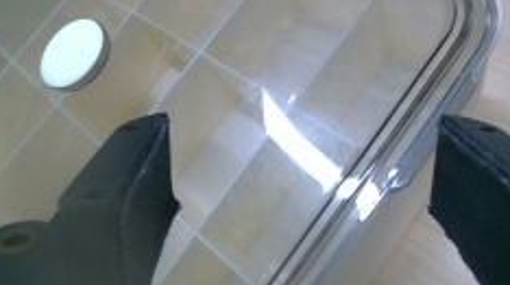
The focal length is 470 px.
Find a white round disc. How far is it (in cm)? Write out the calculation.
Location: (77, 48)
Opposite edges: (58, 87), (91, 21)
Size in the image = sqrt((91 - 58)^2 + (87 - 21)^2) = 74 px
Physical size ≈ 3.3 cm
Distance = focal length * physical size / size in the image = 470 * 3.3 / 74 = 21.0 cm
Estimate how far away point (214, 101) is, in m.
0.244
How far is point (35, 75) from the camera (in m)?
0.273
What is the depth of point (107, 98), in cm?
25.8
